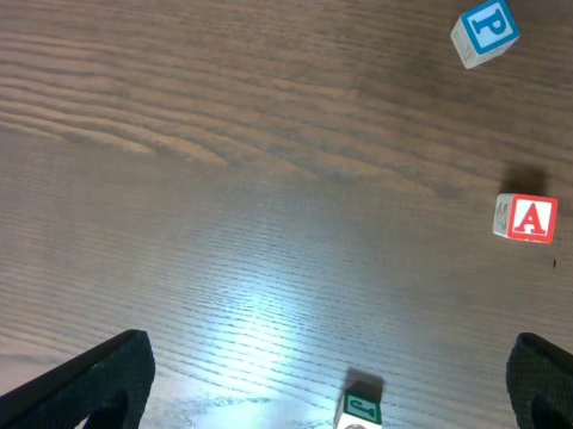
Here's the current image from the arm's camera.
Query: How far left/right, up/down and in/out from the fingertips is the block at <486, 31>?
Result: right by 10.3 cm, up by 6.9 cm, forward by 20.5 cm
Query: Moving forward 20 cm along where it's aimed, does the hand stay short of the cube at <527, 212>?
Result: no
Query: gripper has to go left to reach the cube at <527, 212>?
Result: no
